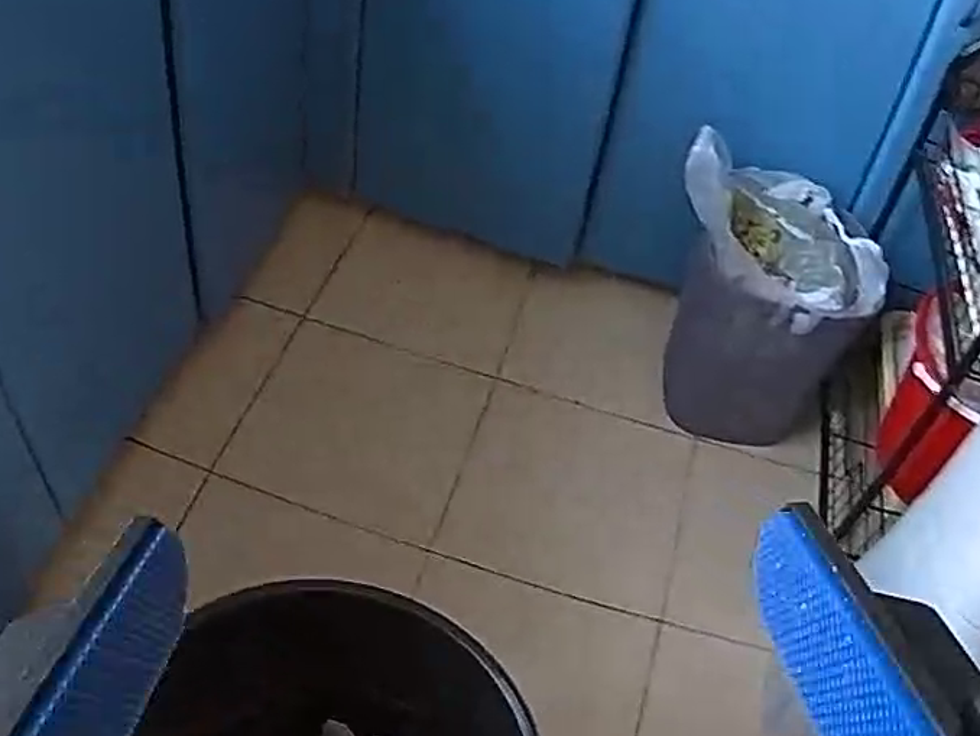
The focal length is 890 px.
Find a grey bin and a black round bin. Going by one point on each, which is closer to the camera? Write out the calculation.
Grey bin: at (740, 375), depth ≈ 112.4 cm
Black round bin: at (266, 662), depth ≈ 50.0 cm
Comparison: 50.0 < 112.4
Closer to the camera: black round bin
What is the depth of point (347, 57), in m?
1.276
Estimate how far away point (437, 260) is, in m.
1.431
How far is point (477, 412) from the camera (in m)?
1.221
